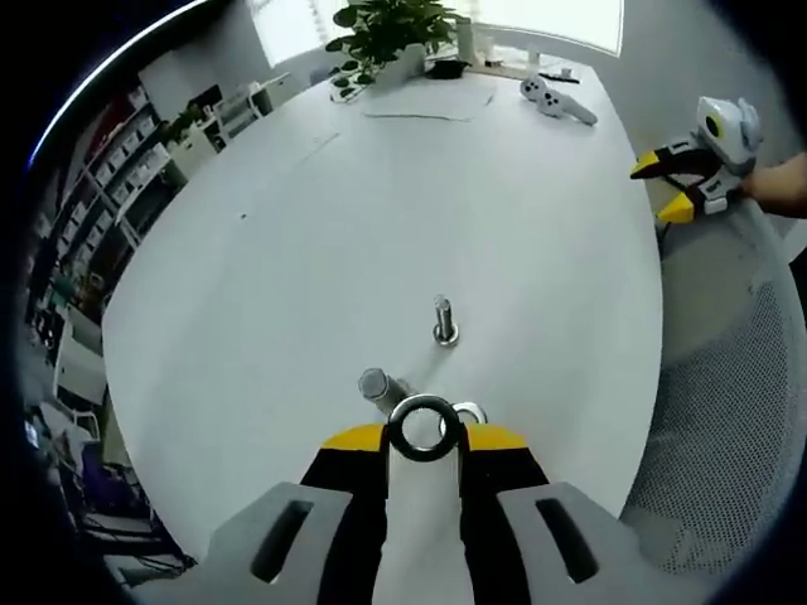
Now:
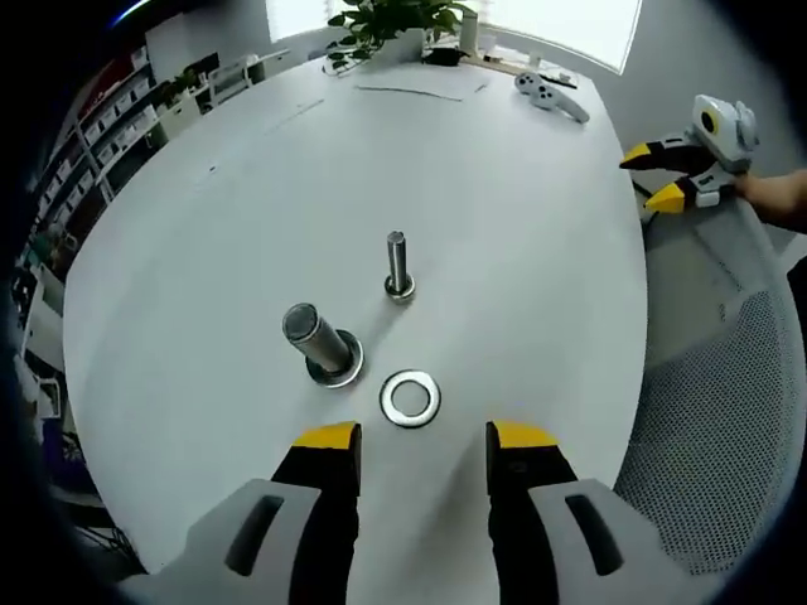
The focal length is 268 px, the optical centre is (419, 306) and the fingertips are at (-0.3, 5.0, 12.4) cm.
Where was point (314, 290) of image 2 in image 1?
[360, 333]
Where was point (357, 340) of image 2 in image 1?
[411, 382]
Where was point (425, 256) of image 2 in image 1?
[456, 288]
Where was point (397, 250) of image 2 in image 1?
[444, 313]
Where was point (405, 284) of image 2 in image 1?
[450, 332]
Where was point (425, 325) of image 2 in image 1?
[468, 360]
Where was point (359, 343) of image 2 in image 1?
[413, 383]
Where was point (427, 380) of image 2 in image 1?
[475, 408]
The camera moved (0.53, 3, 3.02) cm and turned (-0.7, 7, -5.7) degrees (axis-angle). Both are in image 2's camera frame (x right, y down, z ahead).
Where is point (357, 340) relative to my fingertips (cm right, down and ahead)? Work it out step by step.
Same point in image 1: (411, 382)
Lens distortion: small
Without the rotation = (411, 382) rotated by (0.7, -7, 5.7) degrees = (371, 377)
Disparity in y = 377 - 340 = 37 px
Pixels from centre = 377 - 306 = 71 px
Depth = (focal length * move down - pixels from centre * move ahead) / disparity = (268 * 3 - 71 * 3.02) / 37 = (804 - 214.42) / 37 = 589.58 / 37 = 15.9 cm
Right of the camera = (x - centre x) * depth / focal length = (357 - 419) * 15.9 / 268 = -3.7 cm
Down from the camera = (y - centre y) * depth / focal length = (340 - 306) * 15.9 / 268 = 2.0 cm
Offset = (right, down, depth) - fingertips = (-3.7, 2.0, 15.9) - (-0.3, 5.0, 12.4) = (-3.4, -3.0, 3.5) cm
Between the fingers? no
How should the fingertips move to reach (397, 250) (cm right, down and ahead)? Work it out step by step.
Same point in image 1: (444, 313)
Lens distortion: small
Without the rotation = (444, 313) rotated by (0.7, -7, 5.7) degrees = (411, 311)
Disparity in y = 311 - 250 = 61 px
Pixels from centre = 311 - 306 = 5 px
Depth = (focal length * move down - pixels from centre * move ahead) / disparity = (268 * 3 - 5 * 3.02) / 61 = (804 - 15.1) / 61 = 788.9 / 61 = 12.9 cm
Right of the camera = (x - centre x) * depth / focal length = (397 - 419) * 12.9 / 268 = -1.1 cm
Down from the camera = (y - centre y) * depth / focal length = (250 - 306) * 12.9 / 268 = -2.7 cm
Offset = (right, down, depth) - fingertips = (-1.1, -2.7, 12.9) - (-0.3, 5.0, 12.4) = (-0.8, -7.7, 0.5) cm
Between the fingers? no
